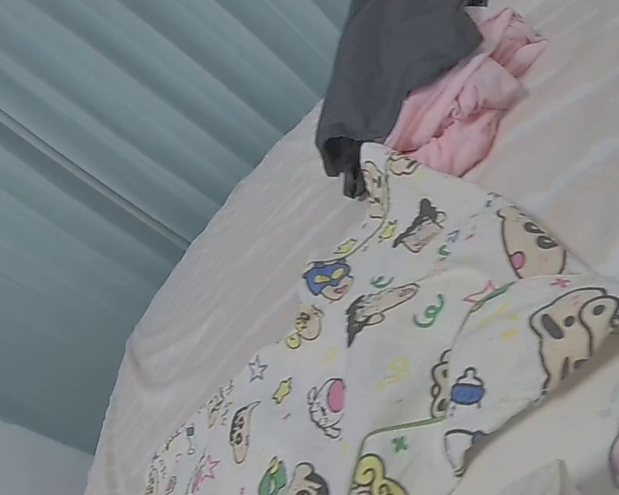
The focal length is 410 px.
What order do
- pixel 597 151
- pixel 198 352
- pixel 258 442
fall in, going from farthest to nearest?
pixel 198 352
pixel 258 442
pixel 597 151

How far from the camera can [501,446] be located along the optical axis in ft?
0.454

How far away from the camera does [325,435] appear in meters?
0.231

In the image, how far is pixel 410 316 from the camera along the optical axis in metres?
0.234

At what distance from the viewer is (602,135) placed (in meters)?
0.212

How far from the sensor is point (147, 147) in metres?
1.623

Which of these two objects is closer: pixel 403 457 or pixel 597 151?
pixel 403 457

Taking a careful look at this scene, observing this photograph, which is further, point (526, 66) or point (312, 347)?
point (526, 66)

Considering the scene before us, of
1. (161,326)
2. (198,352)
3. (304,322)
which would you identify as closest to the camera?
(304,322)

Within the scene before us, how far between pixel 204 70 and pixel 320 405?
1495 millimetres

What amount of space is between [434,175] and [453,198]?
0.092ft

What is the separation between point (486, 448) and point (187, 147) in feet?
5.388

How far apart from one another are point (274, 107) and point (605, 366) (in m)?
1.565

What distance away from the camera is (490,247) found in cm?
19.4

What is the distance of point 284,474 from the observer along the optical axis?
24.7 cm

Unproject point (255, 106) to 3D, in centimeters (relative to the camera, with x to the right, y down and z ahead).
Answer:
(-20.8, -50.5, 156.9)

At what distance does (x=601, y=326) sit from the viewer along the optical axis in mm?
111

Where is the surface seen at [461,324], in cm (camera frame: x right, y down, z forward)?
(7.3, 3.6, 18.8)

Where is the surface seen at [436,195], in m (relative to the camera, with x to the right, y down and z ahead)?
(0.082, -0.037, 0.270)

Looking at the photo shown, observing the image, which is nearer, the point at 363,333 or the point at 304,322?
the point at 363,333

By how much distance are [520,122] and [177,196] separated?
1.571 m

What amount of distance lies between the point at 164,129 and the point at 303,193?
1.138 meters

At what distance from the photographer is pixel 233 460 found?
0.321 metres
